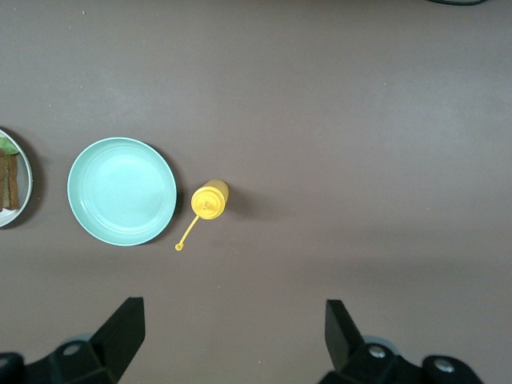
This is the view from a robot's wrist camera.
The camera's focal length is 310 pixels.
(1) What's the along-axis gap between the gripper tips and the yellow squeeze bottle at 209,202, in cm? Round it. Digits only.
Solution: 27
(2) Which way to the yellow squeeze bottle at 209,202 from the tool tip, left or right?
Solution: left
